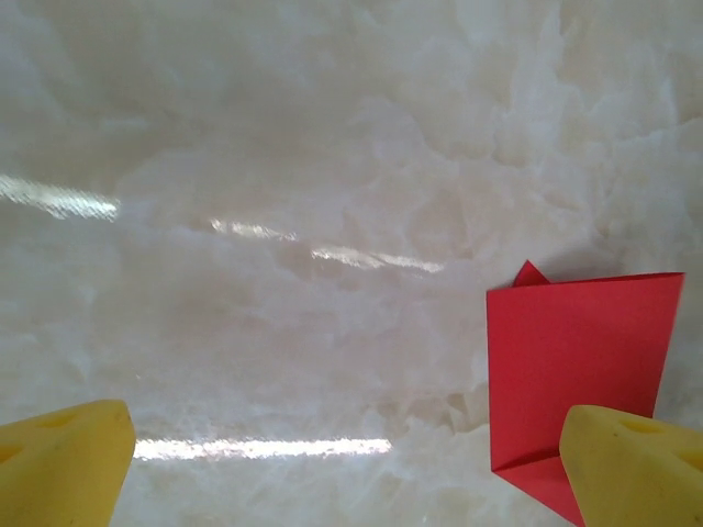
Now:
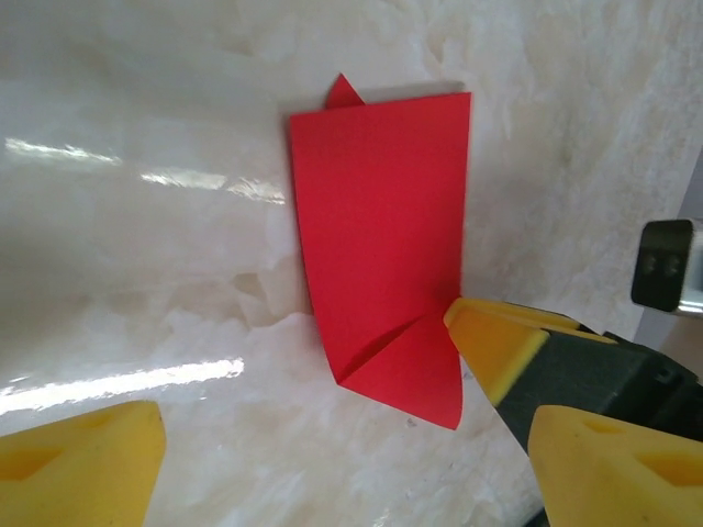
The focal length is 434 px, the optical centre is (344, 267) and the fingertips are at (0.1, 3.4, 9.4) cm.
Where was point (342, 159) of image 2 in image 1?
[527, 316]
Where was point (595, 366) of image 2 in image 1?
out of view
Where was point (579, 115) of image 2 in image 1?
out of view
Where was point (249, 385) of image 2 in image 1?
[450, 474]
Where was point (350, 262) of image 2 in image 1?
[529, 389]
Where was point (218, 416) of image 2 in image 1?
[427, 494]
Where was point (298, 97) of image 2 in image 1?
[499, 279]
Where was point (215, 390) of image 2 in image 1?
[427, 474]
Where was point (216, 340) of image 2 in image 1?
[432, 439]
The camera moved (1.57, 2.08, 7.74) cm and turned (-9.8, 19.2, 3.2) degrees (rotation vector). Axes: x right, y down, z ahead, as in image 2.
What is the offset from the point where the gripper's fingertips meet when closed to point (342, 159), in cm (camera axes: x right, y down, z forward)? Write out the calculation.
Same point in image 1: (527, 316)
Lens distortion: small
Corrected for the turn = (527, 316) rotated by (9.8, -19.2, -3.2) degrees = (371, 234)
Parallax in y = 234 − 159 = 75 px
Pixels from centre = 234 − 267 = -33 px
Depth = (focal length × move down − pixels from centre × move ahead) ÷ parallax = (434 × 2.08 − (-33) × 7.74) ÷ 75 = (902.72 − (-255.42)) ÷ 75 = 1158.14 ÷ 75 = 15.4 cm
Right of the camera = (x − centre x) × depth ÷ focal length = (342 − 344) × 15.4 ÷ 434 = -0.1 cm
Down from the camera = (y − centre y) × depth ÷ focal length = (159 − 267) × 15.4 ÷ 434 = -3.8 cm
Offset = (right, down, depth) − fingertips = (-0.1, -3.8, 15.4) − (0.1, 3.4, 9.4) = (-0.2, -7.2, 6.0) cm
If I closed now, would that point be between the fingertips? no
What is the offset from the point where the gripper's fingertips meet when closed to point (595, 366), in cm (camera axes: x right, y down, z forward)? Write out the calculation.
Same point in image 1: out of view, so can't triangulate
Depth by eye ≈ 14.8 cm
Right of the camera = (x − centre x) × depth ÷ focal length = (595 − 344) × 14.8 ÷ 434 = 8.6 cm
Down from the camera = (y − centre y) × depth ÷ focal length = (366 − 267) × 14.8 ÷ 434 = 3.4 cm
Offset = (right, down, depth) − fingertips = (8.6, 3.4, 14.8) − (0.1, 3.4, 9.4) = (8.5, 0.0, 5.4) cm
If I closed now, would that point be between the fingertips? no
